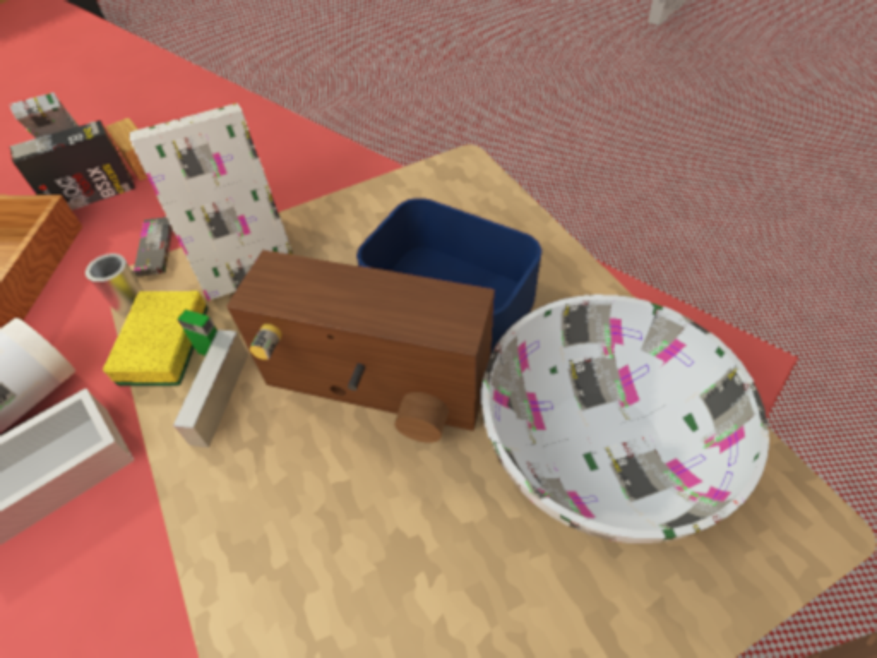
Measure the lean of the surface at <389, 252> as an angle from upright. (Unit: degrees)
0°
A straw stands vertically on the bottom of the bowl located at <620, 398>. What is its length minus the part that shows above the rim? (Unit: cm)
6.5 cm
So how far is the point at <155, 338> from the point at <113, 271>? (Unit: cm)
9.7 cm
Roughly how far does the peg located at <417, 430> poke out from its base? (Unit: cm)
2.2 cm
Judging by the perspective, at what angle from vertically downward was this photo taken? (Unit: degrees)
38°
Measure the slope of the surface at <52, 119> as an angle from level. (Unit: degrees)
54°
